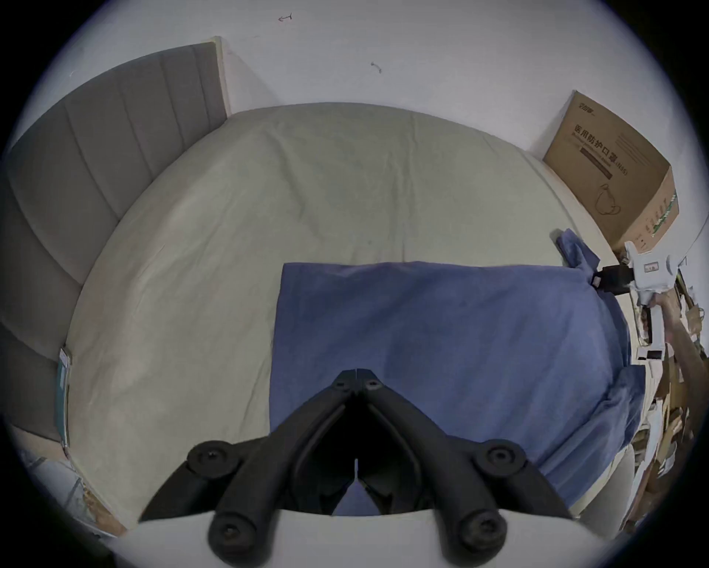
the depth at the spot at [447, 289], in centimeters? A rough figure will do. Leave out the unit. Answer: 20
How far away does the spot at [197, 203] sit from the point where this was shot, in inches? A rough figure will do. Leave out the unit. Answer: 10
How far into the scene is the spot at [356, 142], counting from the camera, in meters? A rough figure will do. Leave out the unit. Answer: 0.37
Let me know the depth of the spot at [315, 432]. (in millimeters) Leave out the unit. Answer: 62
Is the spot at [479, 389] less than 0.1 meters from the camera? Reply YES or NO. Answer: NO
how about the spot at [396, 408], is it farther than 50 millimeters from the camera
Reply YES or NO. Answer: YES
